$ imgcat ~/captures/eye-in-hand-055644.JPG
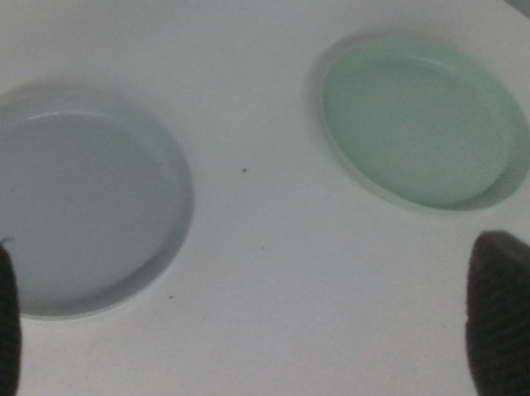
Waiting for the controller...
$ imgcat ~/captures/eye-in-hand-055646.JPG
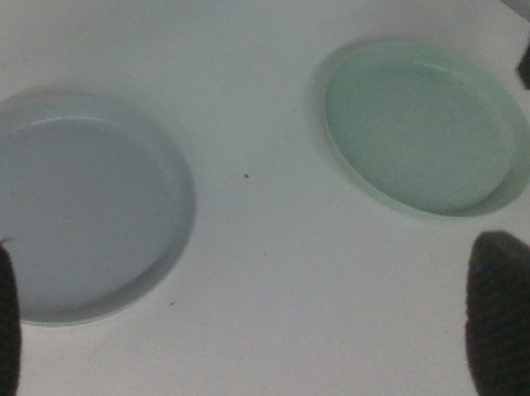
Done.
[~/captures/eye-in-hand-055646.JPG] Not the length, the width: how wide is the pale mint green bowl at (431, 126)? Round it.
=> 19cm
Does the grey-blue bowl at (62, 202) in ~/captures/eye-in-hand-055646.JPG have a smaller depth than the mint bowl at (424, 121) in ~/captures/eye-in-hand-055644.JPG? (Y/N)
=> Y
